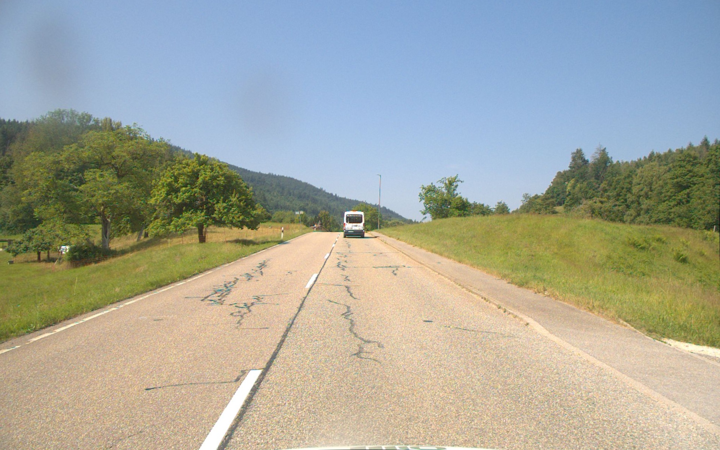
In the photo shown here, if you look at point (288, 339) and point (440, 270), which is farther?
point (440, 270)

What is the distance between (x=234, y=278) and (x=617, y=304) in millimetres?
11431

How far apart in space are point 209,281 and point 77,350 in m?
9.52

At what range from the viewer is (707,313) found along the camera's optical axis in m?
10.3

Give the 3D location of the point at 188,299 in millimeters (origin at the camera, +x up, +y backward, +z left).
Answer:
(-1623, -13176, 3854)

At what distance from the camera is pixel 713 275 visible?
29478mm

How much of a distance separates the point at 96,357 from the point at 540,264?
54.2ft

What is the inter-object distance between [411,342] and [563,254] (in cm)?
1809

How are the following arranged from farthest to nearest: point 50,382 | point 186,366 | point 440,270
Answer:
point 440,270 > point 186,366 > point 50,382

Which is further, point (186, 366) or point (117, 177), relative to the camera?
point (117, 177)

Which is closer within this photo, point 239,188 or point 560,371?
point 560,371

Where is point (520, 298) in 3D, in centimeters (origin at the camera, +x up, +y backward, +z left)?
(-151, -1245, -318)

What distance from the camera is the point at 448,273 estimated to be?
18.4 meters

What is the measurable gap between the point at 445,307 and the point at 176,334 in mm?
5019

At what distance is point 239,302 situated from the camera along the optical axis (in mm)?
12242

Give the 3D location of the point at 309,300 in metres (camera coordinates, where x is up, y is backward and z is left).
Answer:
(-1.53, -12.16, 1.14)

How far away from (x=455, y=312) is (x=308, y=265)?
12.4 m

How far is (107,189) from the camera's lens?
52.2 m

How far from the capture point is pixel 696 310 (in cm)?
1033

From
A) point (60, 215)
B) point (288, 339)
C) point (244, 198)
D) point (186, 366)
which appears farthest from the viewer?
point (60, 215)

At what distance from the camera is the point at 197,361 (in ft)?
23.0

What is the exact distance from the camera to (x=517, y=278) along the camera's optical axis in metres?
15.6

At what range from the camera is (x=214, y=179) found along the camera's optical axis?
41378 mm
